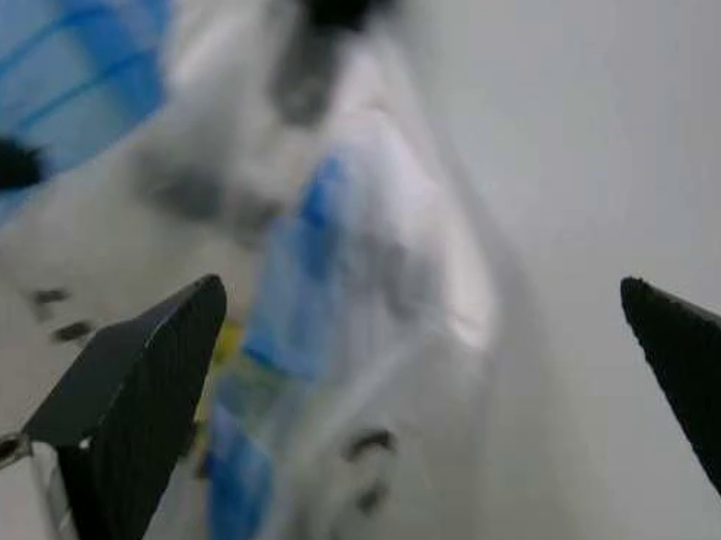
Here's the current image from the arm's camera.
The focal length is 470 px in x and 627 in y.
closer to camera (pixel (159, 360) vs pixel (573, 98)): pixel (159, 360)
shallower of pixel (634, 149) and pixel (57, 467): pixel (57, 467)
pixel (589, 207) distance from viewpoint (inches): 13.4
pixel (707, 268) distance from viewpoint (inches): 12.9
range pixel (707, 268) to pixel (57, 457) (inches): 15.4
pixel (57, 457) depth estimate (inches): 2.6
